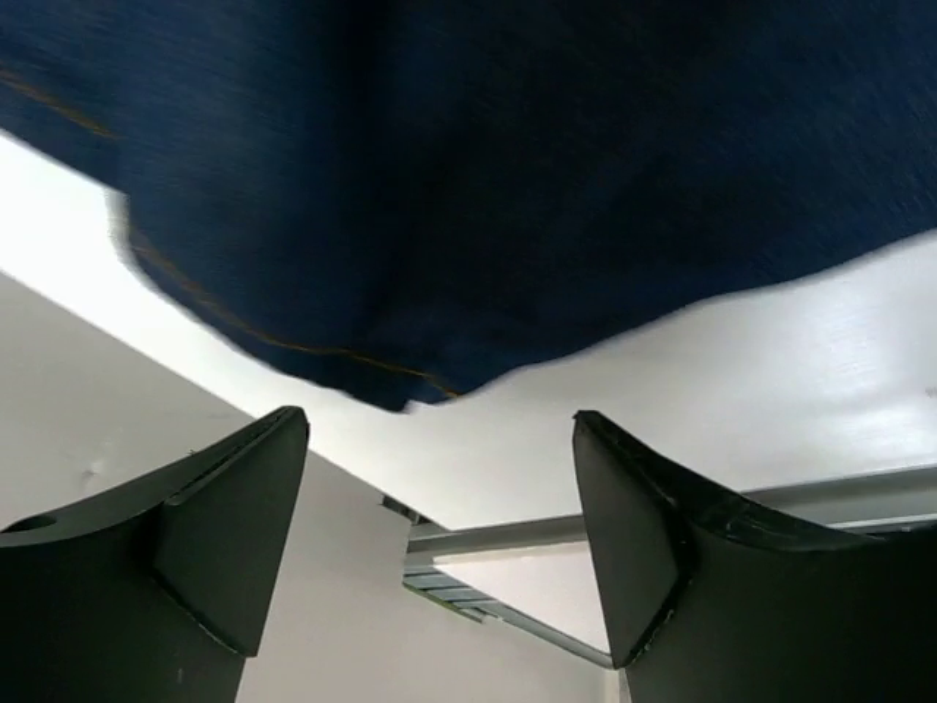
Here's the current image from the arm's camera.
I want to know the distance between the gripper fingertips and the blue cloth at (415, 198).
A: 5.9 cm
B: 3.0 cm

A

